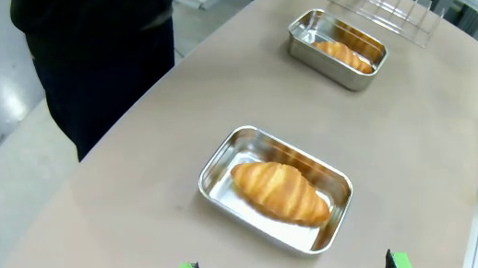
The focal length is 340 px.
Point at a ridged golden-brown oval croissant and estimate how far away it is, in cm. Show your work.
Location: (277, 188)
Edge pixels: (249, 163), (316, 225)
Size in the image = sqrt((316 - 249)**2 + (225 - 163)**2) = 91 px
Actual size ~ 12.6 cm
Distance from the camera = focal length * actual size / size in the image = 340 * 12.6 / 91 = 47.1 cm
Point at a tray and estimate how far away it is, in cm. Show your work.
Location: (247, 144)
Edge pixels: (213, 155), (340, 224)
Size in the image = sqrt((340 - 213)**2 + (224 - 155)**2) = 145 px
Actual size ~ 19.3 cm
Distance from the camera = focal length * actual size / size in the image = 340 * 19.3 / 145 = 45.3 cm
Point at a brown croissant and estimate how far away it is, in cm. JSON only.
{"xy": [336, 50], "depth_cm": 61.4}
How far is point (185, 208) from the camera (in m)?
0.44
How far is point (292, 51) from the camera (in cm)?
61.6
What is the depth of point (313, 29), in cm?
67.7
